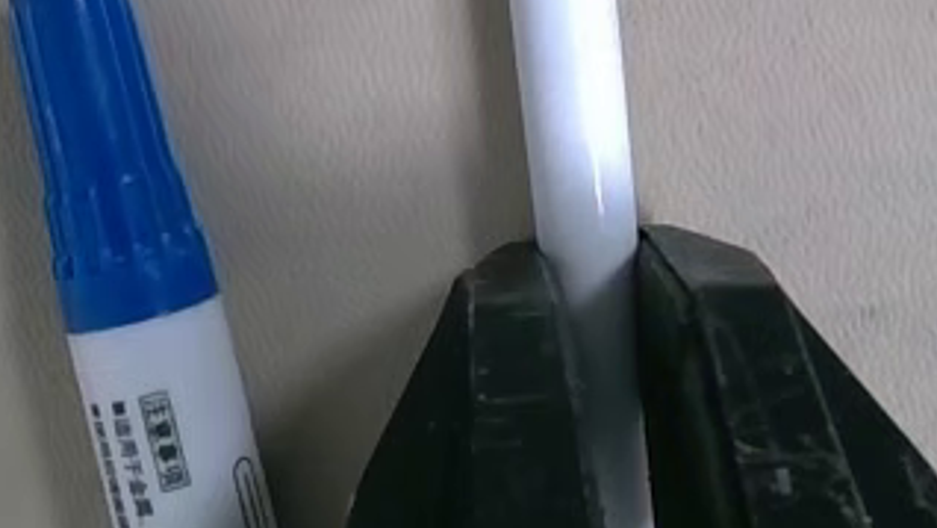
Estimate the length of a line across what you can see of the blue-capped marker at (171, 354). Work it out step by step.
Real size ≈ 1.3 cm
Edge pixels: (78, 378), (232, 340)
Size in the image = √((232 − 78)² + (378 − 340)²) = 159 px
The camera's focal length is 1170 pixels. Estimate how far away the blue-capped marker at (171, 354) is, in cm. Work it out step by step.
Depth = focal length × real size ÷ size in the image = 1170 × 1.3 ÷ 159 = 9.6 cm
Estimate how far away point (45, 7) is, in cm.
9.7
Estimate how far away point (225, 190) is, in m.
0.11
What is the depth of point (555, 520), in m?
0.07
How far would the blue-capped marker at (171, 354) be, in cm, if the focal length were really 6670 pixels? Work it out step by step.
Depth = focal length × real size ÷ size in the image = 6670 × 1.3 ÷ 159 = 54.5 cm
